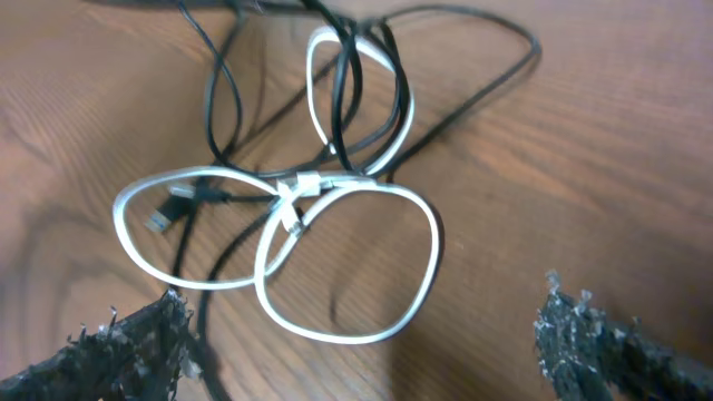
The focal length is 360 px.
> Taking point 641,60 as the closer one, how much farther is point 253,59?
13.6 centimeters
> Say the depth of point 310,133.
28.0 centimeters
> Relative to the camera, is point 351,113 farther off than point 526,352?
Yes
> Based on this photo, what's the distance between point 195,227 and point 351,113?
14.1 centimeters
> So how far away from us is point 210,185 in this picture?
27.5 centimeters
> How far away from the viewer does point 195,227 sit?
25.3 centimeters
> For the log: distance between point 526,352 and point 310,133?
20.2 centimeters
